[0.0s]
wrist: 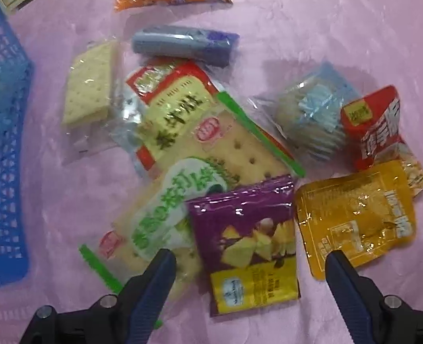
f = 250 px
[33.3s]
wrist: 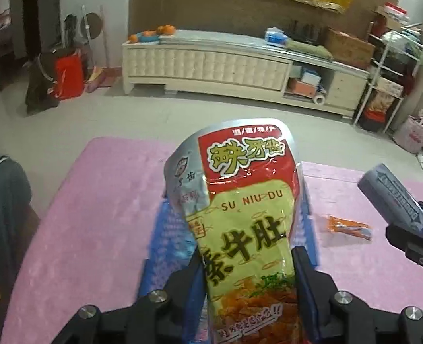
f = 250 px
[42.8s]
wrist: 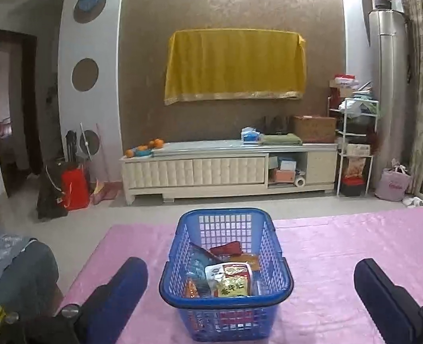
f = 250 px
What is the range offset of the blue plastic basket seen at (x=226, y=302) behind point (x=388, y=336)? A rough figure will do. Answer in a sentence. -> From the camera, the blue plastic basket seen at (x=226, y=302) is more distant than point (x=388, y=336) by 0.19 m.
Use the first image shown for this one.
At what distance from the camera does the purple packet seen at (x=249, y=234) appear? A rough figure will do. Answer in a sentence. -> The purple packet seen at (x=249, y=234) sits 0.11 m from the camera.
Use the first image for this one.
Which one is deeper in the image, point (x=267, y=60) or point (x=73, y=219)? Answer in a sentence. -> Between point (x=73, y=219) and point (x=267, y=60), the greater distance from the camera belongs to point (x=267, y=60).
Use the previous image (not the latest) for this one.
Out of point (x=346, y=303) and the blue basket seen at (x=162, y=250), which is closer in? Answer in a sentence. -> Comparing point (x=346, y=303) and the blue basket seen at (x=162, y=250), the smaller distance from the camera belongs to point (x=346, y=303).
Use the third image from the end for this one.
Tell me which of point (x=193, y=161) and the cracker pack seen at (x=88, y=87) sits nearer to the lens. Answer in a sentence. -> Of point (x=193, y=161) and the cracker pack seen at (x=88, y=87), the one in front from the camera's view is point (x=193, y=161).
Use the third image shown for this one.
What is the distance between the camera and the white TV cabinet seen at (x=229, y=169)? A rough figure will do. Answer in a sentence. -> The distance from the camera to the white TV cabinet seen at (x=229, y=169) is 1.72 m.
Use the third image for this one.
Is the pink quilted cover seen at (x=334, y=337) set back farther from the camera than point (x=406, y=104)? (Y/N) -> N.
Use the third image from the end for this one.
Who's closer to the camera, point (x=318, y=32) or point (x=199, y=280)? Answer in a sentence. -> In the comparison between point (x=318, y=32) and point (x=199, y=280), the closer to the camera is point (x=199, y=280).
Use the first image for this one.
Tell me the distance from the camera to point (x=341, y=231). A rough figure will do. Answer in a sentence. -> The depth at point (x=341, y=231) is 0.13 m.
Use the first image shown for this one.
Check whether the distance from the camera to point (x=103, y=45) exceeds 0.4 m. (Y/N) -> N.
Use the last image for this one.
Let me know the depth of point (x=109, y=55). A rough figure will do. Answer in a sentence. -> Point (x=109, y=55) appears at a camera distance of 1.77 m.
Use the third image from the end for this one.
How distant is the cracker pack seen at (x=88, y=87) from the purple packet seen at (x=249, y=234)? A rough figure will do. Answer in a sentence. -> Measured point to point, the purple packet seen at (x=249, y=234) and the cracker pack seen at (x=88, y=87) are 0.13 m apart.
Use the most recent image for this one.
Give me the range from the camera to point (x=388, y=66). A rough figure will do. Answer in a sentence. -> The camera sees point (x=388, y=66) at a depth of 1.41 m.
